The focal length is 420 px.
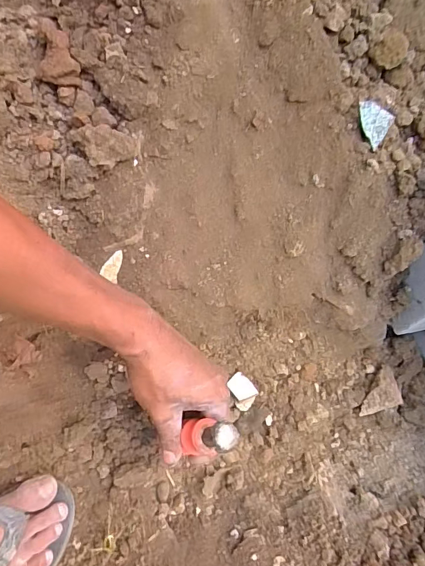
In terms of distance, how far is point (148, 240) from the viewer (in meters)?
0.424

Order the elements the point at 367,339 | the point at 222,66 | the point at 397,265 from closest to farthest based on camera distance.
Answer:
the point at 222,66
the point at 397,265
the point at 367,339

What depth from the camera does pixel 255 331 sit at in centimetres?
50.8

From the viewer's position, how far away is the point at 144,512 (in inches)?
17.89

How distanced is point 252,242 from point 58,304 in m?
0.225

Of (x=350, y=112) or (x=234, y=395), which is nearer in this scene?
(x=350, y=112)

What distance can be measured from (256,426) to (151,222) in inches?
10.72

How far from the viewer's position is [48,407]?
46.4 cm

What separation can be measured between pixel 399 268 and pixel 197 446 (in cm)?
27.4

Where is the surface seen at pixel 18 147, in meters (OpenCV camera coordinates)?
(-0.164, -0.115, 0.356)

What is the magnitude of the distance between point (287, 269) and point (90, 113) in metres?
0.254

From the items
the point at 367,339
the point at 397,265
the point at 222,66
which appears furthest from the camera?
the point at 367,339

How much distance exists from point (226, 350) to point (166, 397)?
0.563 ft

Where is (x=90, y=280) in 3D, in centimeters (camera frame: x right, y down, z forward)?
(-9.2, -0.2, 31.8)

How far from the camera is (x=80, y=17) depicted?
1.200 feet

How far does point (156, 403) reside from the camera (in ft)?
1.157

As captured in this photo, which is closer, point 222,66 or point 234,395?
point 222,66

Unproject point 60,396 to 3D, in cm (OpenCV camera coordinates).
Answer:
(-16.9, 12.6, 46.8)

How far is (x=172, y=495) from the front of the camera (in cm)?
47.4

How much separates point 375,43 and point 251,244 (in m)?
0.228

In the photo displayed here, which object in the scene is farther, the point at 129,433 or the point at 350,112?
the point at 129,433

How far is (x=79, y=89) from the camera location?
0.365 metres

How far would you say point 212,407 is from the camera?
366 mm
